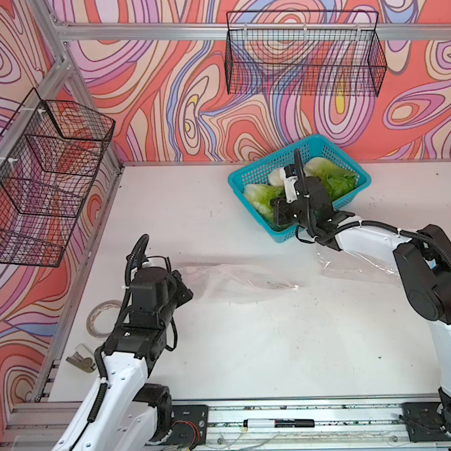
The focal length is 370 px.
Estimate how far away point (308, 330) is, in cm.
87.7
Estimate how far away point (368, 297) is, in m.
0.935
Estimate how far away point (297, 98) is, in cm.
108.7
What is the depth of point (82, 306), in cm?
91.2
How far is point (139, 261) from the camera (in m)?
0.708
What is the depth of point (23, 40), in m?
0.816
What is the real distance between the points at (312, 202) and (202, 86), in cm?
51.7
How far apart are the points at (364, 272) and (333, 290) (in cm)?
9.1
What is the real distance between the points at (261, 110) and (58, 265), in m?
0.687
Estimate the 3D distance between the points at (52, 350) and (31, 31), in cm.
75.7
